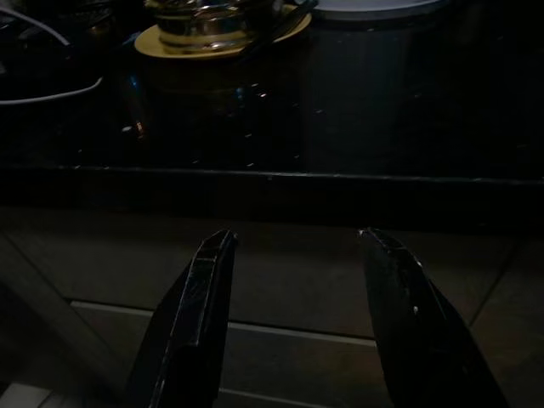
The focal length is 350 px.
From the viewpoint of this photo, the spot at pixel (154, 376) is 6.0 centimetres away.
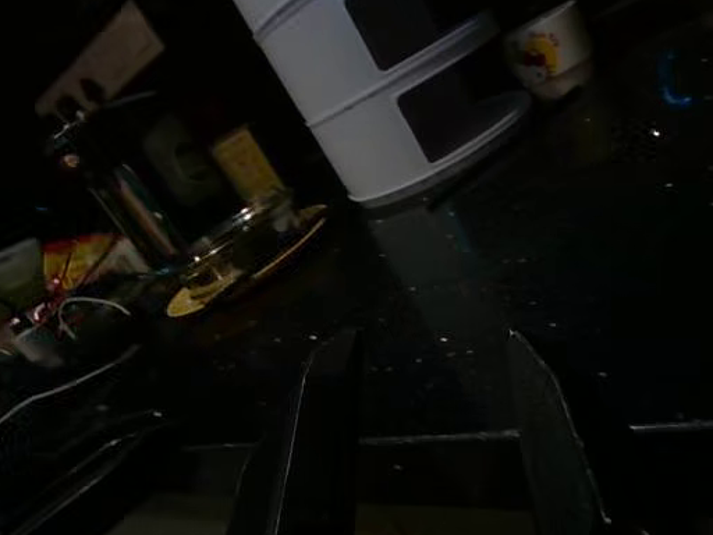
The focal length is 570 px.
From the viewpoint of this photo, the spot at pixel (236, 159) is 88.1 centimetres away.
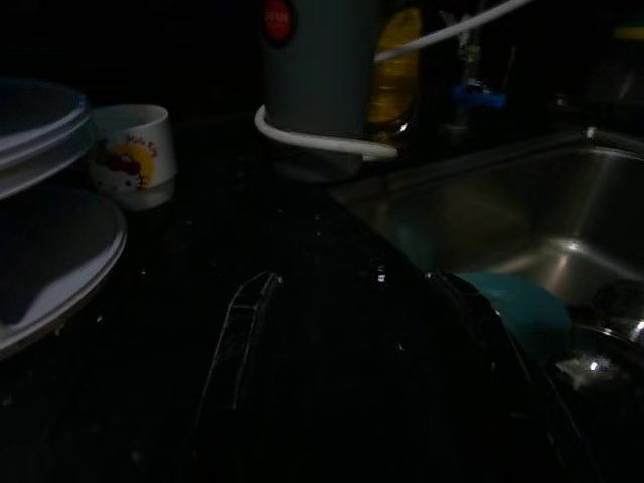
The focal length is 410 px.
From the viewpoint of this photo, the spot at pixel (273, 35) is 38.0 centimetres away.
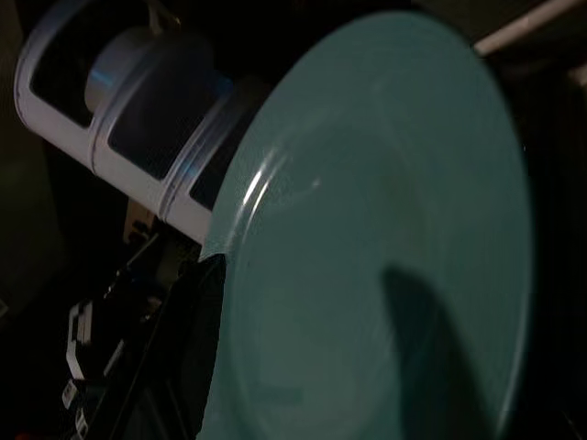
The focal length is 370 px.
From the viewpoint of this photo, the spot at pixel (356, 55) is 16.0 centimetres away.
